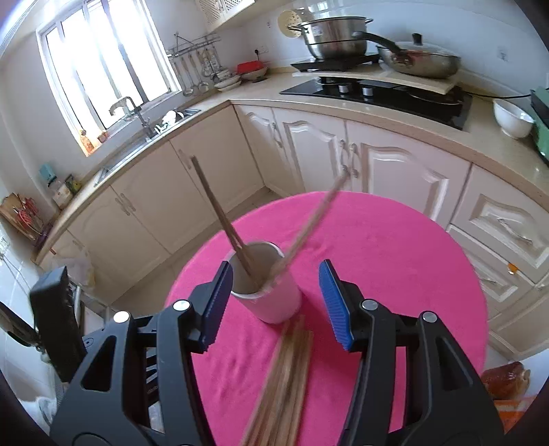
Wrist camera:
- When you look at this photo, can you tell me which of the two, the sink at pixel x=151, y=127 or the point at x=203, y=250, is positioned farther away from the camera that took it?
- Seen from the camera, of the sink at pixel x=151, y=127 and the point at x=203, y=250 the further one is the sink at pixel x=151, y=127.
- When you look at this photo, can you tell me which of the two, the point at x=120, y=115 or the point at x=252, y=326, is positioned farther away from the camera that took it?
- Seen from the camera, of the point at x=120, y=115 and the point at x=252, y=326 the further one is the point at x=120, y=115.
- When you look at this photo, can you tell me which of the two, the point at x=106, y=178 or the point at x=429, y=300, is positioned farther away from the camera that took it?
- Seen from the camera, of the point at x=106, y=178 and the point at x=429, y=300 the further one is the point at x=106, y=178.
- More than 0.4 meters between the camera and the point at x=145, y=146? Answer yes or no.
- Yes
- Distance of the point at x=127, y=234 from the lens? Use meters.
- The point at x=127, y=234 sits 1.064 meters from the camera.
